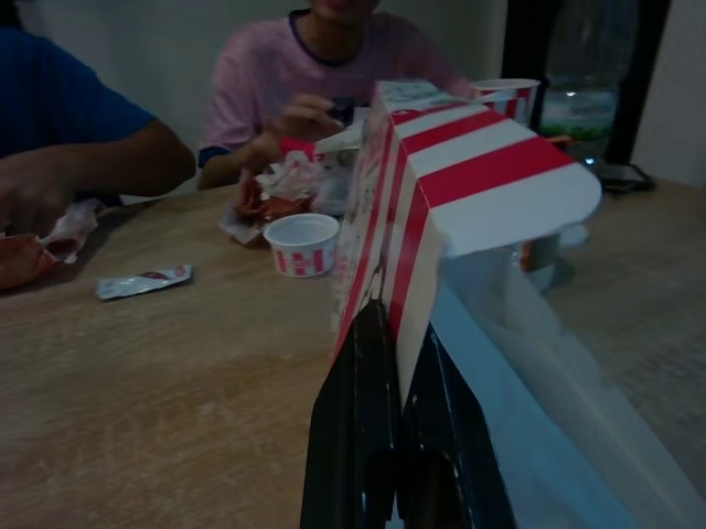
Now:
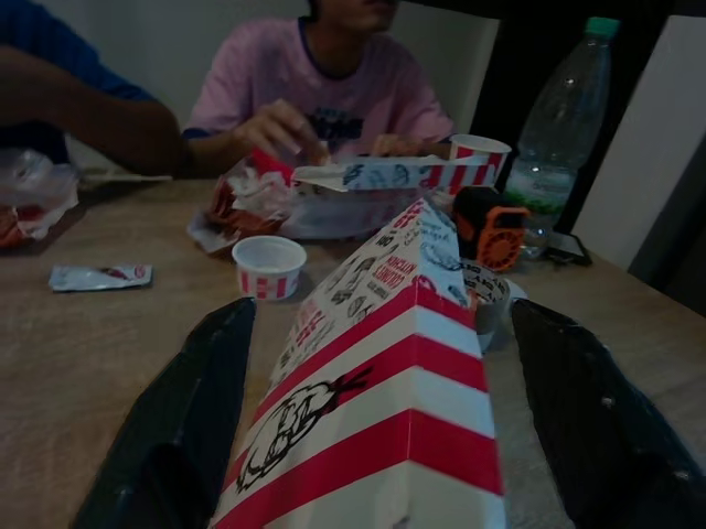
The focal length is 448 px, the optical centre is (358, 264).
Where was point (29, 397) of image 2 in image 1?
[86, 394]
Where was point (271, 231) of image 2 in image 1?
[302, 210]
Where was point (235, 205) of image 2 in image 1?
[264, 197]
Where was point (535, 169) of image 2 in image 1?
[570, 93]
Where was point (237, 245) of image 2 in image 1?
[269, 227]
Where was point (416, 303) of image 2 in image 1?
moved
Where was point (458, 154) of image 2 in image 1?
[482, 95]
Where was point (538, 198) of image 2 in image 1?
[579, 125]
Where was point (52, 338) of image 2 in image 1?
[103, 341]
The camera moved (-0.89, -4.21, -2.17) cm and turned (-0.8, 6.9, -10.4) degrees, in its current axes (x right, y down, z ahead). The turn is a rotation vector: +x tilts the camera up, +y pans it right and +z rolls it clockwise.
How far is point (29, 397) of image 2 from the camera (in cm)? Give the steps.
In image 1: (86, 394)
Lens distortion: small
Without the rotation = (86, 394) rotated by (0.8, -6.9, 10.4) degrees = (-14, 338)
Parallax in y = 338 - 397 = -59 px
Pixels from centre = 338 - 264 = 74 px
Depth = (focal length × move down - pixels from centre × move ahead) / parallax = (448 × (-4.21) - 74 × (-2.17)) / (-59) = (-1886.08 - (-160.58)) / (-59) = -1725.5 / (-59) = 29.2 cm
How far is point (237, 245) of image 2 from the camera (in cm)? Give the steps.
In image 1: (269, 227)
Lens distortion: small
Without the rotation = (269, 227) rotated by (0.8, -6.9, 10.4) degrees = (221, 199)
Parallax in y = 199 - 245 = -46 px
Pixels from centre = 199 - 264 = -65 px
Depth = (focal length × move down - pixels from centre × move ahead) / parallax = (448 × (-4.21) - (-65) × (-2.17)) / (-46) = (-1886.08 - 141.05) / (-46) = -2027.13 / (-46) = 44.1 cm
